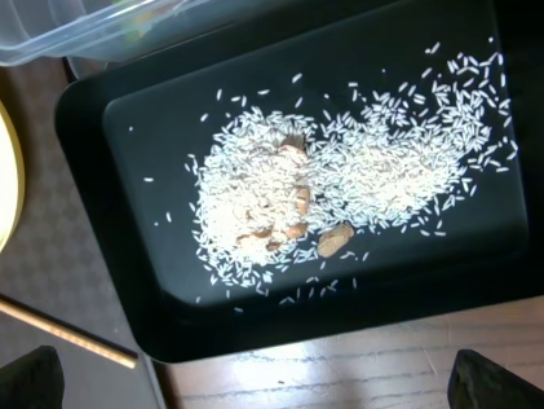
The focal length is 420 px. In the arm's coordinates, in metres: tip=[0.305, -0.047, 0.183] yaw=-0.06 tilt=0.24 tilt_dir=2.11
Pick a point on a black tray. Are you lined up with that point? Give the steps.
Black tray: at (508, 256)
Going straight down, the gripper lands at: (292, 220)
Offset right in the image ≈ 0.137 m
Offset up in the image ≈ -0.020 m
Image right, in the arm's axes = (cos(yaw), sin(yaw)) = (cos(-0.06), sin(-0.06)) = (0.998, -0.060)
Image up, in the arm's axes = (-sin(yaw), cos(yaw)) = (0.060, 0.998)
Move = offset right × image right + offset up × image up = 0.137 × (0.998, -0.060) + (-0.020) × (0.060, 0.998) = (0.136, -0.028) m
New position = tip + move = (0.305, -0.047) + (0.136, -0.028) = (0.441, -0.075) m
Distance to move = √(0.136² + (-0.028)²) = 0.139 m
Lined up (within 0.02 m)? 0.139 ≥ 0.02, so no
